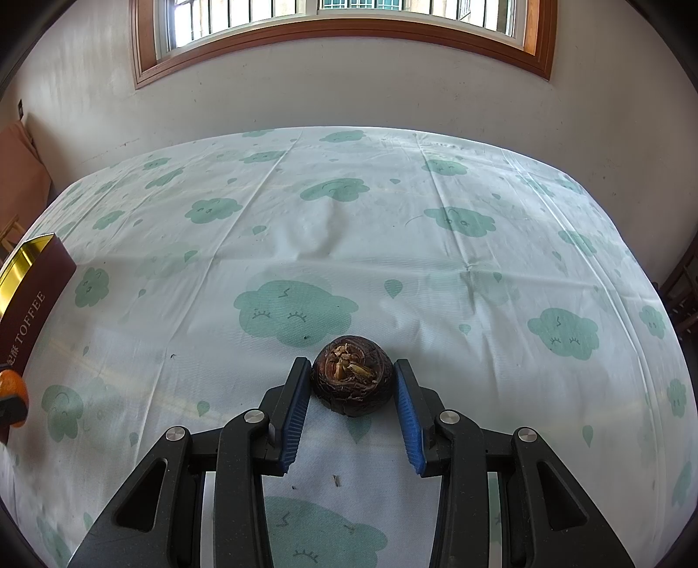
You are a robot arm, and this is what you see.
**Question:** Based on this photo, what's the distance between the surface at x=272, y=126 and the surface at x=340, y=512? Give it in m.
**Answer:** 0.991 metres

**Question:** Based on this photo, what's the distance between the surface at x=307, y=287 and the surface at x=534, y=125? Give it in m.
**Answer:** 0.950 metres

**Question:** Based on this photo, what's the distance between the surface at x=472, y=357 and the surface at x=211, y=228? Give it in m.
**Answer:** 0.220 metres

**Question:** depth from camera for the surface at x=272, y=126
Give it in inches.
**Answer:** 30.1 inches

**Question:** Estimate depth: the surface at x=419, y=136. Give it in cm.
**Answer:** 36.5 centimetres

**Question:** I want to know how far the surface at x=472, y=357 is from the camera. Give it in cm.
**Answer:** 13.3 centimetres

